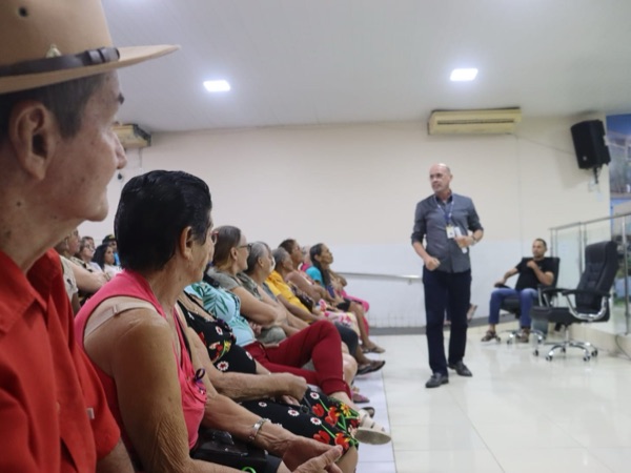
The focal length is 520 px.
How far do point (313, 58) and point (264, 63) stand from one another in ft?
1.74

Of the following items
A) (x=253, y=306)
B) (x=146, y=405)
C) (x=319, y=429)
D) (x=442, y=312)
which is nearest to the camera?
(x=146, y=405)

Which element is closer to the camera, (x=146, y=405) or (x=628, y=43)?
(x=146, y=405)

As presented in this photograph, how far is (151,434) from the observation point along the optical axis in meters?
0.92

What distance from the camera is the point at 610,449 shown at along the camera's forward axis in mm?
2410

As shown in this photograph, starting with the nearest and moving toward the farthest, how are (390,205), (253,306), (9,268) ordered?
1. (9,268)
2. (253,306)
3. (390,205)

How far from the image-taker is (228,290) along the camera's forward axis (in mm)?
2445

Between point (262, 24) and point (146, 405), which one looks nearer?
point (146, 405)

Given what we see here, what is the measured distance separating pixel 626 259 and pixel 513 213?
2.67 m

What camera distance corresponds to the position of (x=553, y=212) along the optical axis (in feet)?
24.5

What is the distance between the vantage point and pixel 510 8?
4.31 metres

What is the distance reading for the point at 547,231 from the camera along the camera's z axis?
7.46 metres

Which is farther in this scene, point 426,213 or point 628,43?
point 628,43

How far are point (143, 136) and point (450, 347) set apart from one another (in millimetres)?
5593

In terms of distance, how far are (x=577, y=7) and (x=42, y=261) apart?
4.88 meters

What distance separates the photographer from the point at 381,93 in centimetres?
640

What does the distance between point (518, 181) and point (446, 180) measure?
4.26 m

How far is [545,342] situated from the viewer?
5570 mm

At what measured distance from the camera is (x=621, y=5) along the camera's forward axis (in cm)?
435

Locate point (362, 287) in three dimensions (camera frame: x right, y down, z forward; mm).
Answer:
(695, 758, 7684)

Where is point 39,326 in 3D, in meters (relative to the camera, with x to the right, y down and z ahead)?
(-0.33, 0.11, 0.62)

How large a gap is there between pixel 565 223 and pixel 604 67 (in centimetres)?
245

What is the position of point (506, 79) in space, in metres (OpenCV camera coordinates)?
(2.21, -1.82, 5.99)
